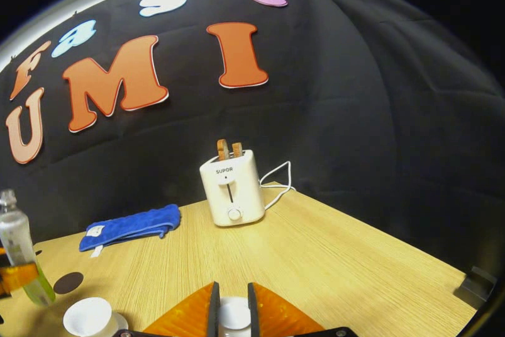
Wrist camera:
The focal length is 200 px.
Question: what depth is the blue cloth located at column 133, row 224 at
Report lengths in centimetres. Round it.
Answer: 56 centimetres

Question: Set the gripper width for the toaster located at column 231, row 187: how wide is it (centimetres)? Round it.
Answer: 12 centimetres

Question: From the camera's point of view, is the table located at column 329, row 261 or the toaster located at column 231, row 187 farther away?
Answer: the toaster

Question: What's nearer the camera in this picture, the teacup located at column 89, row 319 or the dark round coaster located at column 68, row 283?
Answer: the teacup

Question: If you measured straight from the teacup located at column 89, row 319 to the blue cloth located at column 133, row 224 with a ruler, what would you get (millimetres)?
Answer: 442 millimetres

